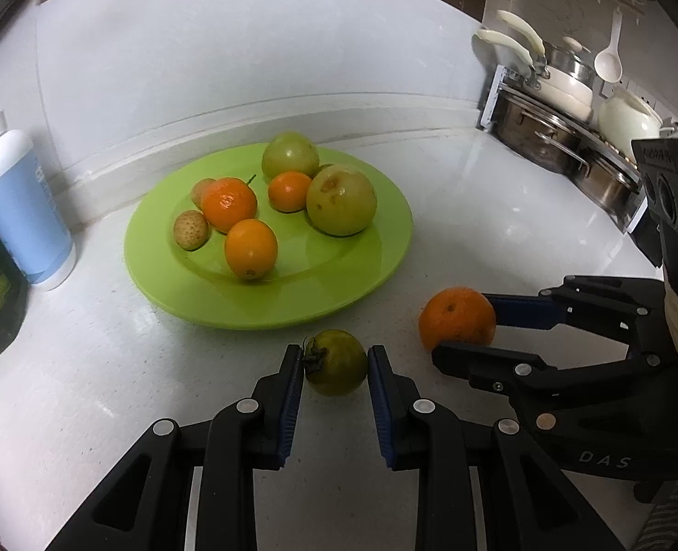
camera-to-point <399, 493> distance (cm) = 10.0
which nearer point <344, 199> vs point <534, 164> = point <344, 199>
point <551, 368> distance to camera (cm) = 8.5
point <148, 230> camera distance (cm) = 17.3
measured distance point <295, 461> to point <354, 142> (cm) = 35.4
farther object (point <295, 461> | point <354, 142>) = point <354, 142>
